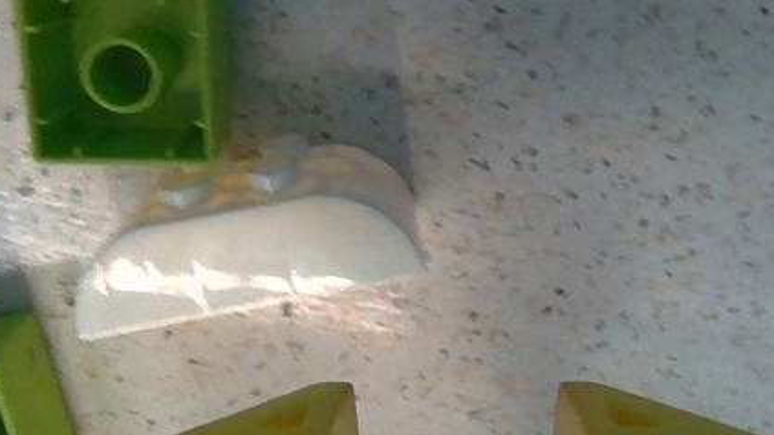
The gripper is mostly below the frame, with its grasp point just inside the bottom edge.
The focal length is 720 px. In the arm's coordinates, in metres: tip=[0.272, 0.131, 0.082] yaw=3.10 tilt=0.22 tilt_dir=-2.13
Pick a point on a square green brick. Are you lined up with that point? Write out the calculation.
Square green brick: pixel (123, 70)
Going straight down, the gripper lands at: (419, 228)
Gap right in the image: about -0.054 m
Gap up in the image: about 0.040 m
Image right, in the arm's axes = (cos(yaw), sin(yaw)) = (cos(3.10), sin(3.10)) = (-0.999, 0.042)
Image up, in the arm's axes = (-sin(yaw), cos(yaw)) = (-0.042, -0.999)
Move = gap right * image right + gap up * image up = -0.054 * (-0.999, 0.042) + 0.040 * (-0.042, -0.999) = (0.052, -0.042) m
Goal = tip + move = (0.272, 0.131) + (0.052, -0.042) = (0.324, 0.089) m
Distance to move = sqrt(0.052^2 + (-0.042)^2) = 0.067 m
Lined up (within 0.02 m)? 0.067 >= 0.02, so no
